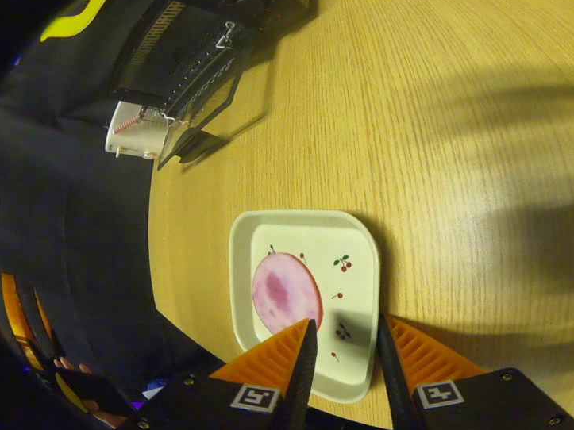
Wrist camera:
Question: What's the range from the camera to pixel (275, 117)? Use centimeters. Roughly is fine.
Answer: 22 centimeters

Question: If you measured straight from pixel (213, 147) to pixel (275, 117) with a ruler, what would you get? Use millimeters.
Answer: 133 millimeters

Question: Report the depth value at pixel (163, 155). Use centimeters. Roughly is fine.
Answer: 36 centimeters

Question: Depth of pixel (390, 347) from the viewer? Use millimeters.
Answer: 96 millimeters

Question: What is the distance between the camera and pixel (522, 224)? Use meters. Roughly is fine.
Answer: 0.08 meters

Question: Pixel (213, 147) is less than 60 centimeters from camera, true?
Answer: Yes

